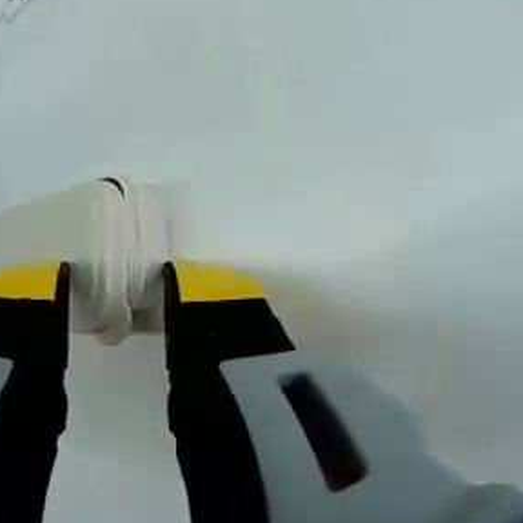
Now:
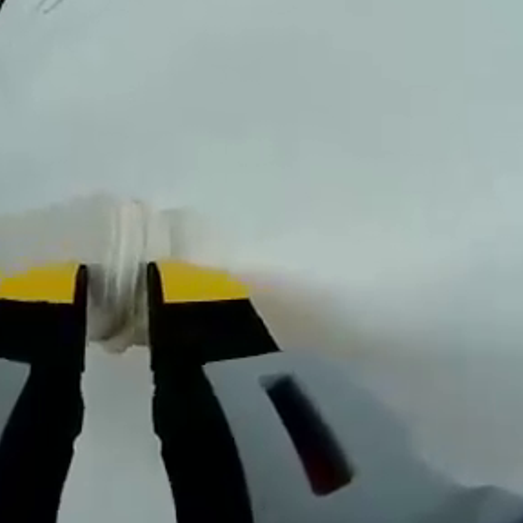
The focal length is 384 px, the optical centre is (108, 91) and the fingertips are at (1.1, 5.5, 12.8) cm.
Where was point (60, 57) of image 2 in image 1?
[24, 62]
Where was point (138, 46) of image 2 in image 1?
[95, 36]
